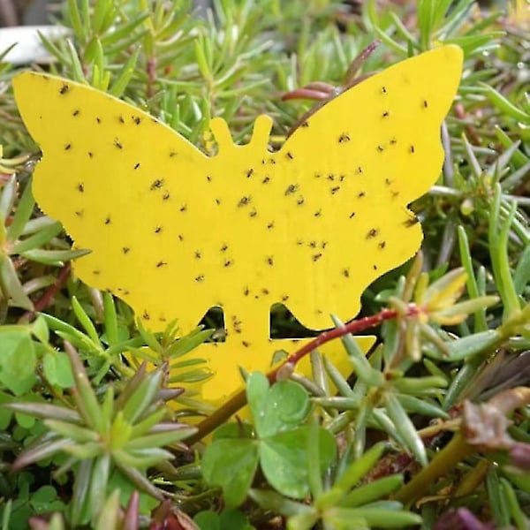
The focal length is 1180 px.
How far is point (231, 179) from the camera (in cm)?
35.7
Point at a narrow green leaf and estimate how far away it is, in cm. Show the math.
Location: (405, 428)
Edges: (387, 393), (426, 465)
Size in pixels = sqrt((426 - 387)^2 + (465 - 393)^2) = 82 px
Real size ≈ 2.1 cm
Depth = focal length * real size / size in pixels = 1180 * 2.1 / 82 = 30.2 cm
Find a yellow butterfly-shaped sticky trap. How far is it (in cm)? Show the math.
Location: (244, 205)
Edges: (46, 212), (435, 180)
Size in pixels = sqrt((435 - 46)^2 + (212 - 180)^2) = 390 px
Real size ≈ 11.8 cm
Depth = focal length * real size / size in pixels = 1180 * 11.8 / 390 = 35.7 cm
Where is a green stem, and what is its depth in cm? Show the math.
Location: (435, 469)
Edges: (400, 502), (466, 442)
Size in pixels = sqrt((466 - 400)^2 + (502 - 442)^2) = 89 px
Real size ≈ 2.3 cm
Depth = focal length * real size / size in pixels = 1180 * 2.3 / 89 = 30.5 cm
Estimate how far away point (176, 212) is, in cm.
35.6
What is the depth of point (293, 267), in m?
0.360
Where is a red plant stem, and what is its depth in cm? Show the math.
Location: (291, 361)
Edges: (186, 439), (412, 305)
Size in pixels = sqrt((412 - 186)^2 + (439 - 305)^2) = 263 px
Real size ≈ 7.1 cm
Depth = focal length * real size / size in pixels = 1180 * 7.1 / 263 = 31.9 cm
